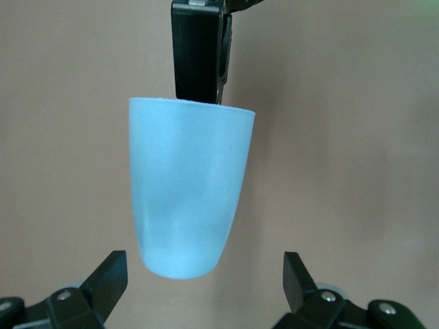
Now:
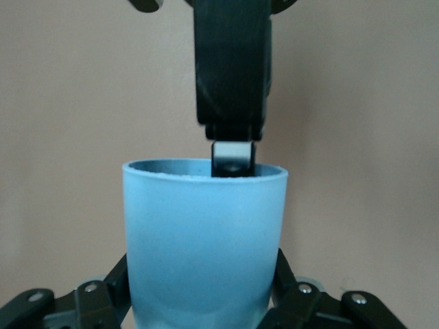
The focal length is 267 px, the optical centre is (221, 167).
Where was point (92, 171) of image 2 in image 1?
[71, 142]
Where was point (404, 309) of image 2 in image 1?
[339, 284]
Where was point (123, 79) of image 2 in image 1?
[108, 57]
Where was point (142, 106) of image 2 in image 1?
[124, 85]
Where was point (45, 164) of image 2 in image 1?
[24, 130]
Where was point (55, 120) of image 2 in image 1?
[37, 89]
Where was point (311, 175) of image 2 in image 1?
[272, 163]
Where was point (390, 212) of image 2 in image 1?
[337, 201]
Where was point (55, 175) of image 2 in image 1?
[33, 142]
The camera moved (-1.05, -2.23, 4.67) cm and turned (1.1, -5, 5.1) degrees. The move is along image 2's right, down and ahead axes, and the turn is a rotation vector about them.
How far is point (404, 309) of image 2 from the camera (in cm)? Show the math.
Same point in image 1: (339, 284)
Lens distortion: small
Corrected for the turn = (339, 284) rotated by (-1.1, 5, -5.1) degrees = (380, 283)
Disparity in y = 283 - 309 = -26 px
Pixels from centre = 283 - 167 = 116 px
Depth = (focal length × move down - pixels from centre × move ahead) / disparity = (267 × (-2.23) - 116 × 4.67) / (-26) = (-595.41 - 541.72) / (-26) = -1137.13 / (-26) = 43.7 cm
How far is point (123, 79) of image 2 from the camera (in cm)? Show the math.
Same point in image 1: (108, 57)
Lens distortion: small
Corrected for the turn = (108, 57) rotated by (-1.1, 5, -5.1) degrees = (127, 75)
Disparity in x = 127 - 123 = 4 px, too small to triangulate
Depth ≈ 47.0 cm
